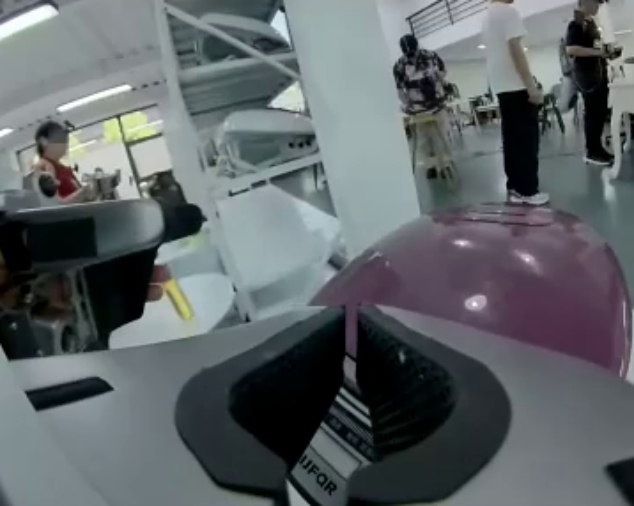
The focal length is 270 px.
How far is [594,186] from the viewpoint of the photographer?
1.415 meters

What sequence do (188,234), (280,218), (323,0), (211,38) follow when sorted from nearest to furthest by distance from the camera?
1. (188,234)
2. (323,0)
3. (211,38)
4. (280,218)

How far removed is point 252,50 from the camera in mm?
758

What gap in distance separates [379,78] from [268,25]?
57.3 centimetres

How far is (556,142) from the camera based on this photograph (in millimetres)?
2545

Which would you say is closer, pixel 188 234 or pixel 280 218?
pixel 188 234

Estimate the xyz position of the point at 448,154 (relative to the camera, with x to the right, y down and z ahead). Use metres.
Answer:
(1.416, -1.004, 2.504)

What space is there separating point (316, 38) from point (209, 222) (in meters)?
0.715

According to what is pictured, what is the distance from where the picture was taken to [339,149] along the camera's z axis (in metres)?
0.817

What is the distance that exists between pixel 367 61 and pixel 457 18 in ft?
23.112

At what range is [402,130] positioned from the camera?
81.6 centimetres

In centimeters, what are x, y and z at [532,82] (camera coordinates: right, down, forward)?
(139.6, -102.7, 115.1)

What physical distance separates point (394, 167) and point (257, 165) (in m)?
0.503

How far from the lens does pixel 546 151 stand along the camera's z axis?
7.803ft

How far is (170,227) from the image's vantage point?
7.72 inches

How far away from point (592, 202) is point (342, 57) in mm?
1964

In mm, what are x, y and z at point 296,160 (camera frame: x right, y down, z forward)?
(-85, -358, 1004)

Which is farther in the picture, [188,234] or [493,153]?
[493,153]

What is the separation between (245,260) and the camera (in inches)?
52.24

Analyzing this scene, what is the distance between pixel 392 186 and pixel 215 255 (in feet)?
3.712

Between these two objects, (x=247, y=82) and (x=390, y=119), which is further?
(x=247, y=82)

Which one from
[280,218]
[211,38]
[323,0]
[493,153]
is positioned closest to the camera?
[323,0]

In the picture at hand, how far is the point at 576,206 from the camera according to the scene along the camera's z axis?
134.5 centimetres
